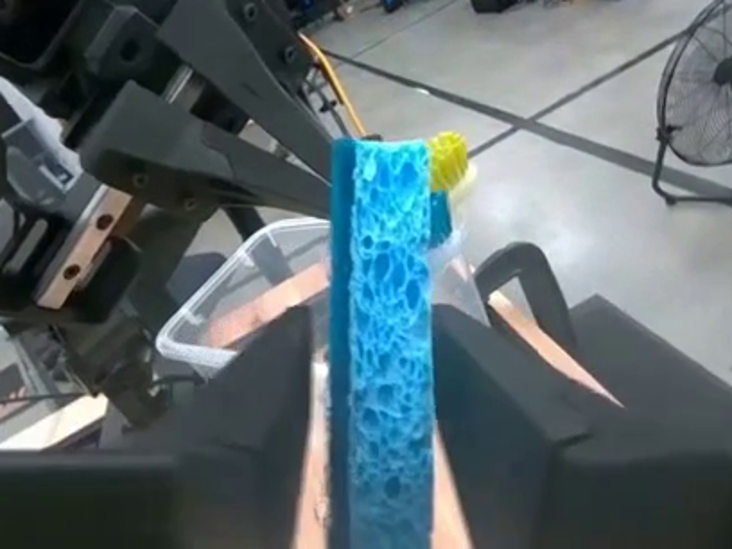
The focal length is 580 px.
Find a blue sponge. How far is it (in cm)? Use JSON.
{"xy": [381, 171], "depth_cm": 8.3}
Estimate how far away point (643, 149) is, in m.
2.17
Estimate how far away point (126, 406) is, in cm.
64.7
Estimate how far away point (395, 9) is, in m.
6.02
